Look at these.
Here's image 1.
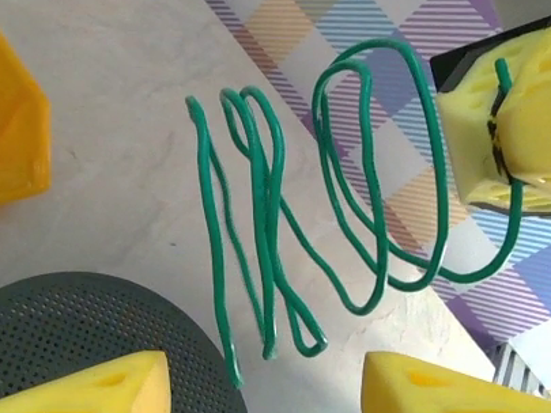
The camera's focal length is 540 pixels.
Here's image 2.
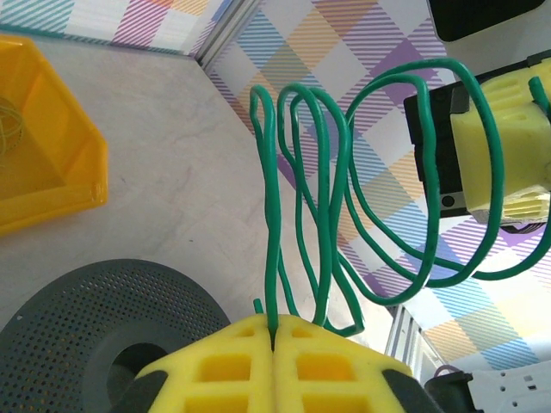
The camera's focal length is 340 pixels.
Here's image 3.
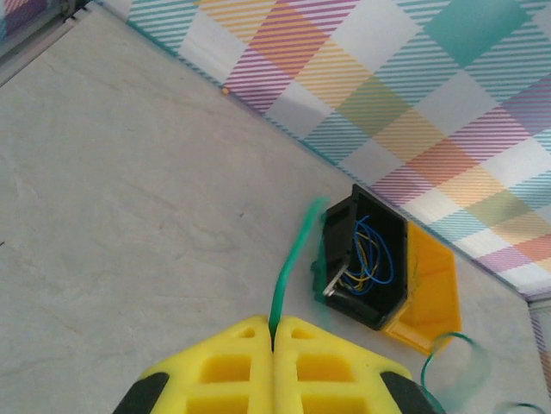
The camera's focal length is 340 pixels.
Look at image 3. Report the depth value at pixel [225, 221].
459mm

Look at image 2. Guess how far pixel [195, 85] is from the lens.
692mm

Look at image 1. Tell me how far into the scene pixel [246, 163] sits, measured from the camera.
611mm

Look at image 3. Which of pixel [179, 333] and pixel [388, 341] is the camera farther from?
pixel [388, 341]

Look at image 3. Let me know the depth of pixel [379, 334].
527mm

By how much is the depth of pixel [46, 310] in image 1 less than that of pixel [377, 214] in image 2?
452mm

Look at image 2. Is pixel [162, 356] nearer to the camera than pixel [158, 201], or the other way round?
pixel [162, 356]

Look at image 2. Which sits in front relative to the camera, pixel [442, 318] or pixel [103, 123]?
pixel [103, 123]

